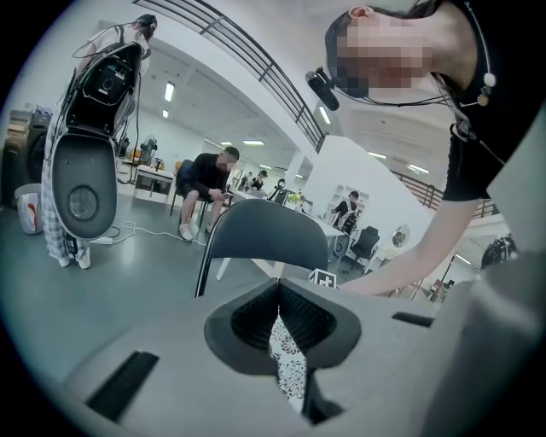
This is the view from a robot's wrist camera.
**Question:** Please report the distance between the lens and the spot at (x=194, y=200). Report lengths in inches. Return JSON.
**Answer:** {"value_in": 46.8}

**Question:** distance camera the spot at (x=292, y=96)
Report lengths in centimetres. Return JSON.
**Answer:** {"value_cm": 265.8}

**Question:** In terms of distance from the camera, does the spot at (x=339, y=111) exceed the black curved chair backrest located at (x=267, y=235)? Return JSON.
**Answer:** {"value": true}

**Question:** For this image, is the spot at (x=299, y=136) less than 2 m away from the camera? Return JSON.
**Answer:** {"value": false}

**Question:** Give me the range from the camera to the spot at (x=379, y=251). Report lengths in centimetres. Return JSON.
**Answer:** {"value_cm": 247.6}

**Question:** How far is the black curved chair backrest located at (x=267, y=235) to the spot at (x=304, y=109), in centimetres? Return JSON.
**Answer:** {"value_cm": 430.7}

